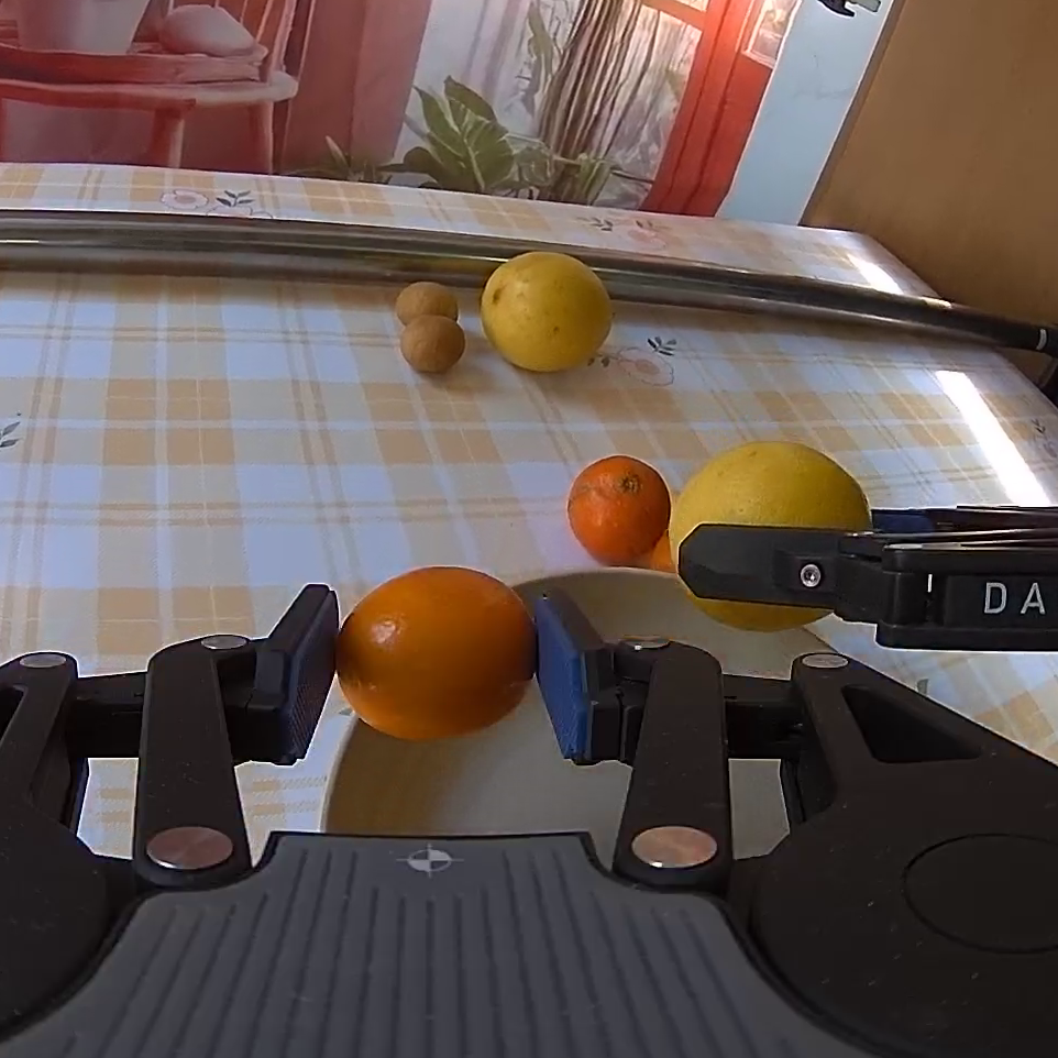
[request] On the screen, to get to the small orange at column 437, row 652, which vertical direction does the yellow fruit at column 547, row 309 need to take?
[reply] down
[request] Suppose the fingers open to 0.04 m. Is the yellow fruit at column 547, row 309 too wide to slip between them? Return a boolean.
[reply] true
[request] What depth direction, closer to the camera or farther from it, takes the yellow fruit at column 547, row 309 to the small orange at column 437, row 652?
[reply] closer
[request] Destination is the cream plate at column 498, row 781. Moving the yellow fruit at column 547, row 309 there: closer to the camera or farther from the camera?
[reply] closer
[request] With the yellow fruit at column 547, row 309 as the fixed target, is the cream plate at column 498, row 781 moved down or up in the image?
[reply] up
